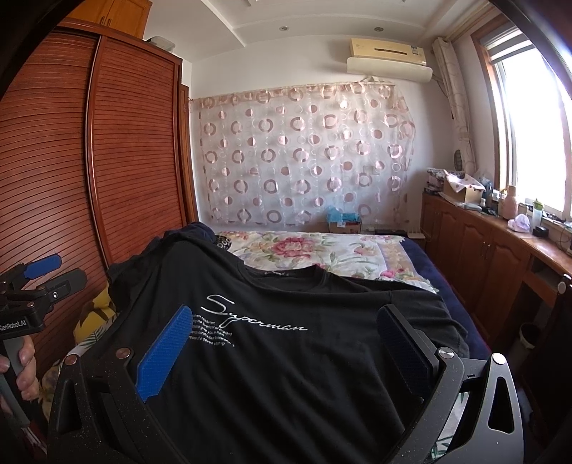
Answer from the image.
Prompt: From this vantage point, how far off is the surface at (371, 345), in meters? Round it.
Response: 0.3 metres

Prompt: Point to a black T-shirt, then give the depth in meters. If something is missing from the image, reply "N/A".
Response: (286, 357), 0.3 metres

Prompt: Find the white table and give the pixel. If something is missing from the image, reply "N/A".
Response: N/A

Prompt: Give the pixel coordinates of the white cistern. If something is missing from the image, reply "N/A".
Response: N/A

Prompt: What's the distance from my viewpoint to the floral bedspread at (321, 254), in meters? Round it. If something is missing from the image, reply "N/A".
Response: 1.2 metres

